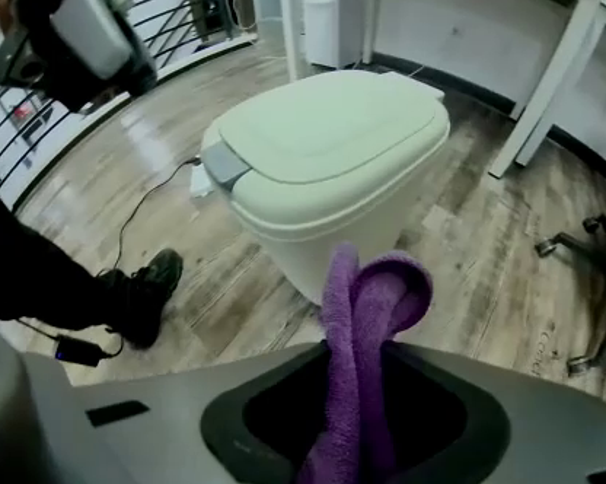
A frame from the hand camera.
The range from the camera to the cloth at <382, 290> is 10.4 centimetres.
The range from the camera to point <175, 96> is 141.8 centimetres.
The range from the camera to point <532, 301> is 39.8 centimetres.
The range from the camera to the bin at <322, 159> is 17.1 centimetres.
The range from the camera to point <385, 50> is 117.5 centimetres.
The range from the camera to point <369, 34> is 113.2 centimetres.
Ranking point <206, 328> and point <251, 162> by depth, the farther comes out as point <206, 328>.
